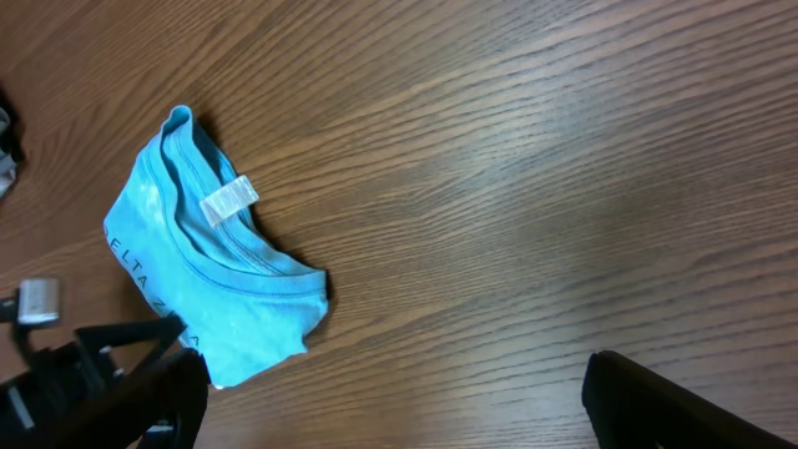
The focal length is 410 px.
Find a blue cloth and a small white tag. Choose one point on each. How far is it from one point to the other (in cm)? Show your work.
Blue cloth: at (212, 275), depth: about 34.3 cm
Small white tag: at (233, 197), depth: about 36.1 cm
Offset in the image plane: about 6.8 cm
Depth offset = 36.1 - 34.3 = 1.8 cm
Distance = sqrt(offset in the image plane^2 + depth offset^2) = sqrt(6.8^2 + 1.8^2) = 7.0 cm
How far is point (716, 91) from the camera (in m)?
0.231
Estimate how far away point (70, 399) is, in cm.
30.4
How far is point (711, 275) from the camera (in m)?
0.247
